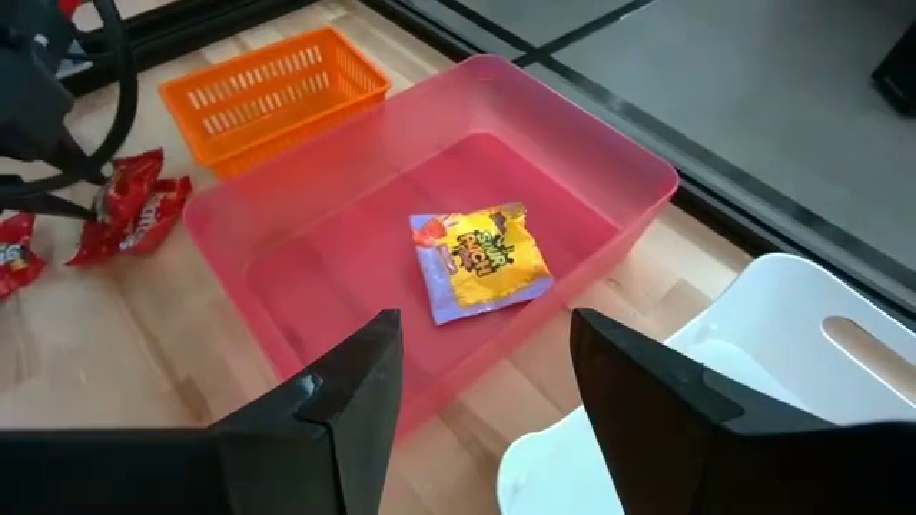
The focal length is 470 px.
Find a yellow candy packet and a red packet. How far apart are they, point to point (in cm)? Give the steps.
Yellow candy packet: at (478, 252), depth ~ 31.7 cm
Red packet: at (161, 213), depth ~ 34.6 cm
Offset in the image plane ~ 23.8 cm
Depth offset = 34.6 - 31.7 = 2.9 cm
Distance = sqrt(offset in the image plane**2 + depth offset**2) = sqrt(23.8**2 + 2.9**2) = 24.0 cm
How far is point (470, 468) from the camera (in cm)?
25.2
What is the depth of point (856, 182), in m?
1.52
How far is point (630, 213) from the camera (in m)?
0.33
